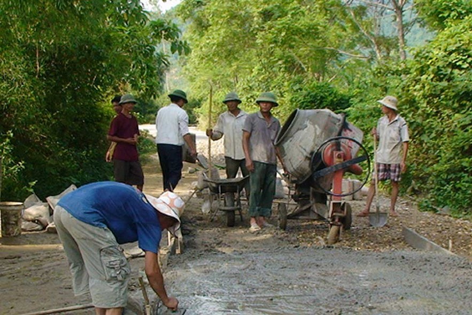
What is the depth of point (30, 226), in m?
8.461
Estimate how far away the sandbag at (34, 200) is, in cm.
894.5
